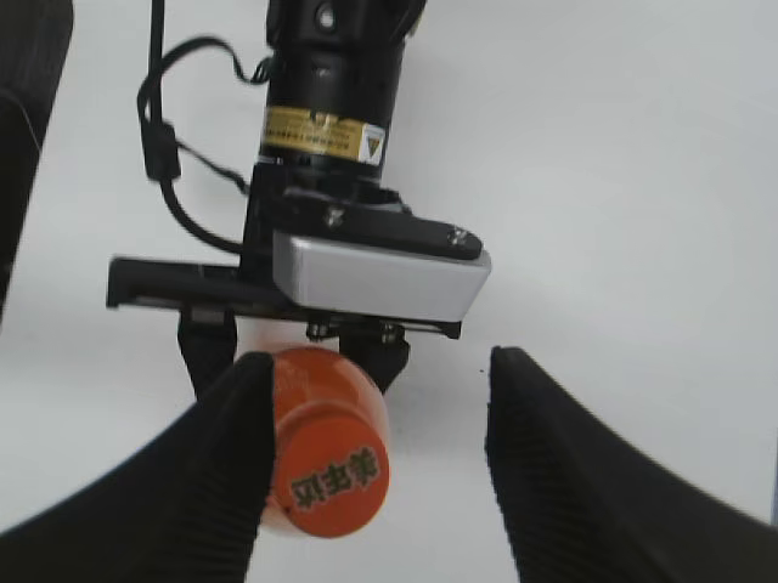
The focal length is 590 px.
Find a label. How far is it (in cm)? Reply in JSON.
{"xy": [293, 128], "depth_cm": 23.7}
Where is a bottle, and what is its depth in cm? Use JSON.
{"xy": [331, 476], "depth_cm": 14.2}
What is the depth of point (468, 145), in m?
0.421
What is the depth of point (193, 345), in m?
0.245
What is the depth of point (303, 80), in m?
0.235
